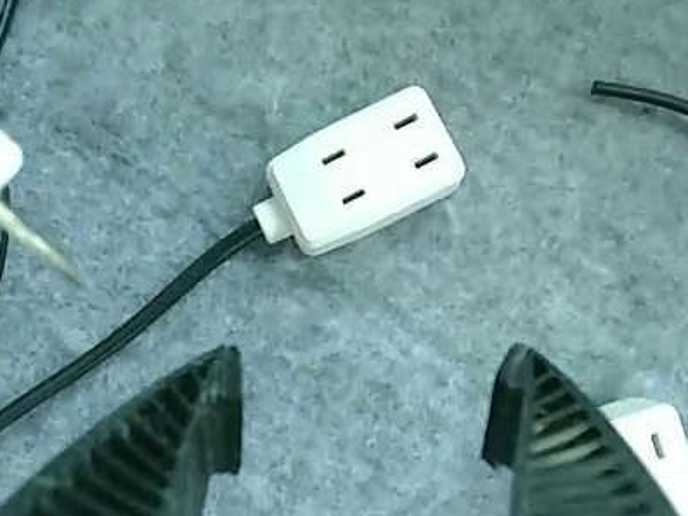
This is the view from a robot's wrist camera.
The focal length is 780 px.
Is distance camera to the spot at pixel <344, 482> smaller than 10 centimeters? True or false?
false
Under 51 centimeters from the camera, the white outlet socket at <359, 170>? True or false?
true
How far into the scene is the spot at pixel <628, 402>, counting from the camera (centimetres)? Leave out the unit.
21.8
Estimate how far from the lens the spot at pixel <344, 103> is. Measure in centimetres. Leave out the unit.
23.3
Let me know the depth of the spot at pixel <245, 180>. Measure in centimetres. Leave out the unit.
22.5
What is the distance between the camera and the spot at pixel <510, 251> (centimetres)? Leave out the unit.
23.1
What's the range from the camera to the spot at pixel <447, 432> (centimetres)? Leave out the unit.
21.8
How far away does the spot at pixel <104, 383> sit from the point where this was shot (centimetres)? Leave out the unit.
21.2
